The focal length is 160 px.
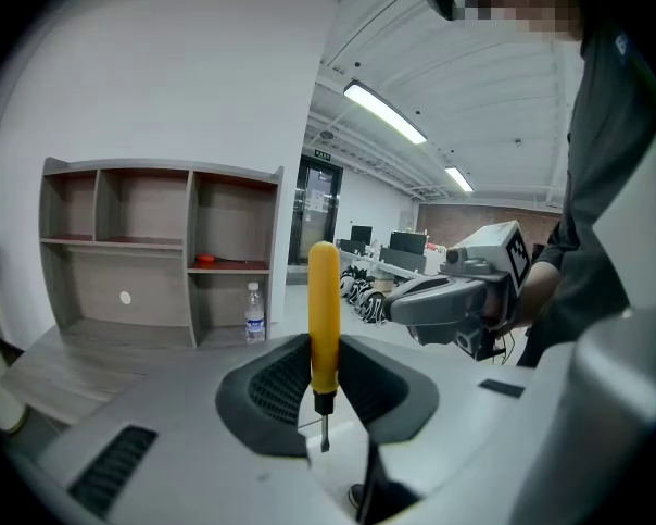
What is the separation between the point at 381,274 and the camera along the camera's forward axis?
2.759 metres

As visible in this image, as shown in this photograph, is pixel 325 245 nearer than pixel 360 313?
Yes

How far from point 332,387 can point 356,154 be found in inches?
146.02

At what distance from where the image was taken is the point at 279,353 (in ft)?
0.240

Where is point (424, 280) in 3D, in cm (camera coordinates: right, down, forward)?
(11.3, 2.2, 17.6)

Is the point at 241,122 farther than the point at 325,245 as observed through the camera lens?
Yes

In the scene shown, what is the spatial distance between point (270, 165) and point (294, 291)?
2.540 metres

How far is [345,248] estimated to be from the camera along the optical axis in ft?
11.139

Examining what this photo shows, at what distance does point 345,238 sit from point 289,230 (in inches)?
125.03

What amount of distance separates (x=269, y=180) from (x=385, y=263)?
2.364 metres

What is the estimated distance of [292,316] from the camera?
6.834 feet

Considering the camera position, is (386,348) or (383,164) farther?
(383,164)

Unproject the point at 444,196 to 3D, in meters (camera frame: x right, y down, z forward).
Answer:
(3.293, -1.850, 3.848)

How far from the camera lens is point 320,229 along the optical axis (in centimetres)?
351.1

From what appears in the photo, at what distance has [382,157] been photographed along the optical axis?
2.622m

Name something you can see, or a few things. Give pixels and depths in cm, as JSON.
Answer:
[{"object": "screwdriver", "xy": [325, 308], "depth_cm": 10.2}]

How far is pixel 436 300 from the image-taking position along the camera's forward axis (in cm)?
12.9

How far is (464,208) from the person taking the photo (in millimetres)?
3460
